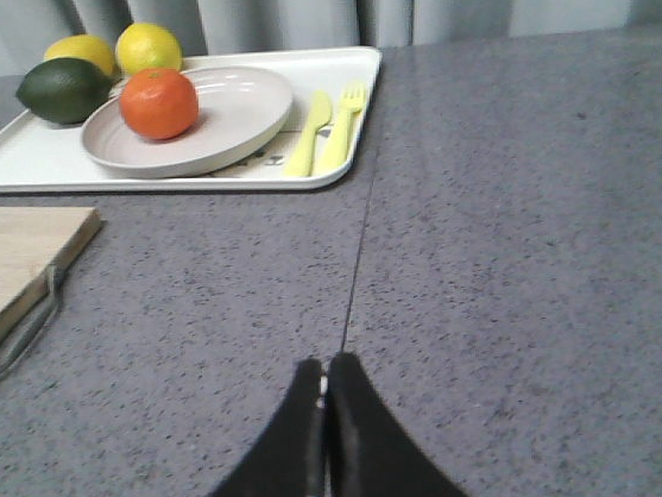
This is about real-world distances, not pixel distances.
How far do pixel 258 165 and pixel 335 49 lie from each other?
0.746ft

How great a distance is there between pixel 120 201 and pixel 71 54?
25.0 cm

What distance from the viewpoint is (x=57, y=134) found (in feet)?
1.976

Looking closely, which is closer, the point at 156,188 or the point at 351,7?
the point at 156,188

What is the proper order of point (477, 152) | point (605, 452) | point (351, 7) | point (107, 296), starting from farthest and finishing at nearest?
point (351, 7), point (477, 152), point (107, 296), point (605, 452)

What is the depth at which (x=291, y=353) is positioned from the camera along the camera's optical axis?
33.6 centimetres

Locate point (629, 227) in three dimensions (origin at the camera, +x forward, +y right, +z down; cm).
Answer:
(38.6, 19.4, -1.4)

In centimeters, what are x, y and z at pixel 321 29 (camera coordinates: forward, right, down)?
(68.6, -1.1, -25.8)

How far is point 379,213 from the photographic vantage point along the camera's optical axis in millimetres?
433

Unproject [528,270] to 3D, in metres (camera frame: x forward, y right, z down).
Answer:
(0.366, 0.122, 0.014)

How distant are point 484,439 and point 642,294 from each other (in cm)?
13.6

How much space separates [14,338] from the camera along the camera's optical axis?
0.375m

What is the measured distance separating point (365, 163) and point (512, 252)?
159mm

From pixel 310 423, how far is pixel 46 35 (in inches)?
31.36

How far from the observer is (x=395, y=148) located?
0.505 m

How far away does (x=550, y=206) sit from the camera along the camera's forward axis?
41.4 cm

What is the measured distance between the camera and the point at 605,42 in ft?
2.022

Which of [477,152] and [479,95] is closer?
[477,152]

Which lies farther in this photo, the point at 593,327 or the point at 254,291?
the point at 254,291

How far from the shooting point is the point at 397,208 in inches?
17.09

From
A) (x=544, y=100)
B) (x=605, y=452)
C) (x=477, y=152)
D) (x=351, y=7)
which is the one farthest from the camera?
(x=351, y=7)

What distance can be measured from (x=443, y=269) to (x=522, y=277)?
47 mm

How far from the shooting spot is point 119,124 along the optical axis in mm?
582
